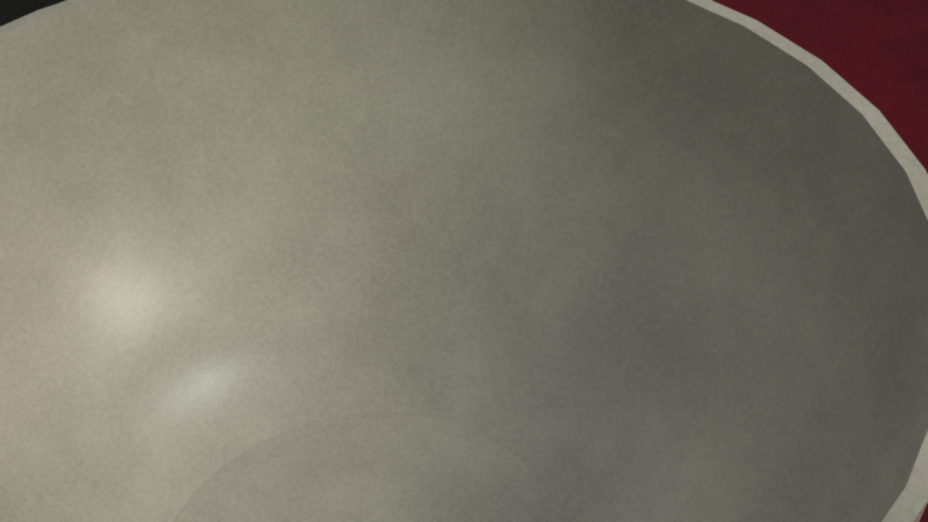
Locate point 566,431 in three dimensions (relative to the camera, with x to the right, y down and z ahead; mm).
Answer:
(20, 33, 281)

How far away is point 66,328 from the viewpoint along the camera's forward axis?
0.284m

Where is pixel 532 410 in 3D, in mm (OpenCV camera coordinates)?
(14, 30, 286)

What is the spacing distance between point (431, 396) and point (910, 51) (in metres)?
0.178

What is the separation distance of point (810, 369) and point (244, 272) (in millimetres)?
120

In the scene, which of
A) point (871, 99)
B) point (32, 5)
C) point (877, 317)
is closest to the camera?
point (877, 317)

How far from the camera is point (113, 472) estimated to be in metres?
0.279

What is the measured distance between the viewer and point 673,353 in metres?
0.273

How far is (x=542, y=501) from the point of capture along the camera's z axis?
27.2 centimetres

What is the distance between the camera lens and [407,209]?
0.992 ft

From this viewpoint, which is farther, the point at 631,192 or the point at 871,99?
the point at 871,99

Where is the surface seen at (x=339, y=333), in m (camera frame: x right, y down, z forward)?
(-0.026, 0.015, 0.301)

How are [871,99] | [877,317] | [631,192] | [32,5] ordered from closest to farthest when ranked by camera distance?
[877,317] < [631,192] < [871,99] < [32,5]

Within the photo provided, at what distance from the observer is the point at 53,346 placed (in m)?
0.282

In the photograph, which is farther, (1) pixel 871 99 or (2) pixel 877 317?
(1) pixel 871 99

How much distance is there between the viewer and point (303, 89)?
0.979 ft

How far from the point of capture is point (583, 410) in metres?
0.282

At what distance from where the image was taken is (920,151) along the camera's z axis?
0.353 metres

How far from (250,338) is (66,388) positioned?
1.52 inches

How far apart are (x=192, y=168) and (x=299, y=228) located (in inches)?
0.99

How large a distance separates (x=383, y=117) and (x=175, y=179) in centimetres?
4.5

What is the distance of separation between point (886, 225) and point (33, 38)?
159 mm
